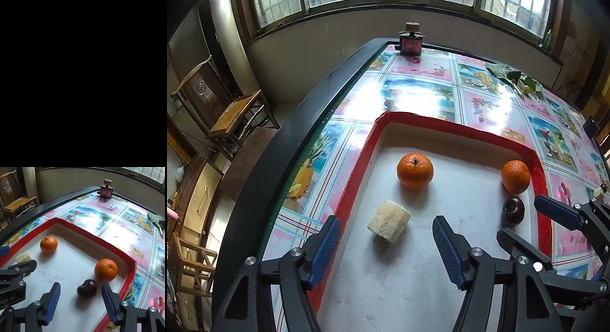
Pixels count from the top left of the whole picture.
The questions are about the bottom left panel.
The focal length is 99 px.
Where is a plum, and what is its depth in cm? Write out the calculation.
Pixel: (87, 289)
Endpoints: (79, 296), (96, 282)
Apparent size = sqrt((96 - 79)^2 + (296 - 282)^2) = 22 px
Actual size: about 3.1 cm
Distance from the camera = focal length * actual size / apparent size = 99 * 3.1 / 22 = 14.0 cm
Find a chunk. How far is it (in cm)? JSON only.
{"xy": [23, 257], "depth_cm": 15.3}
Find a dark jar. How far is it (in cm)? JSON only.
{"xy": [106, 191], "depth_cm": 34.4}
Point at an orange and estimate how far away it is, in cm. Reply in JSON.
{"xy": [106, 270], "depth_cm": 13.8}
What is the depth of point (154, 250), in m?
0.212
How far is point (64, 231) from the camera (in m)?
0.218
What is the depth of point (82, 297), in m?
0.136
